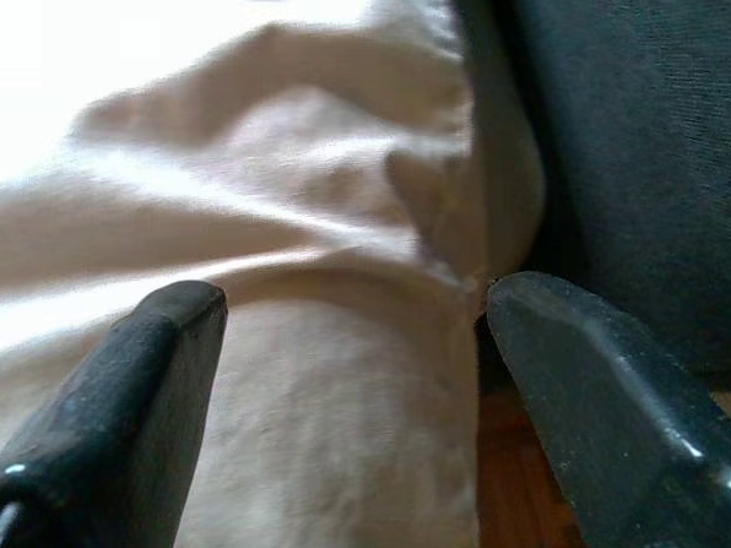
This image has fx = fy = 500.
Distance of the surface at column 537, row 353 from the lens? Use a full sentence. The z-distance from the camera to the surface at column 537, row 353 is 85 mm.
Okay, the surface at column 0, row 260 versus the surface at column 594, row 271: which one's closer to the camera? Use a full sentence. Of the surface at column 0, row 260 and the surface at column 594, row 271, the shallower in depth is the surface at column 0, row 260.
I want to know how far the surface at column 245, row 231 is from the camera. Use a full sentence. The scene depth at the surface at column 245, row 231 is 134 mm.
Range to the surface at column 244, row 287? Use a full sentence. Measured from the camera, the surface at column 244, row 287 is 134 mm away.
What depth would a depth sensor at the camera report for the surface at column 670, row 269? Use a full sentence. The surface at column 670, row 269 is at a depth of 185 mm.
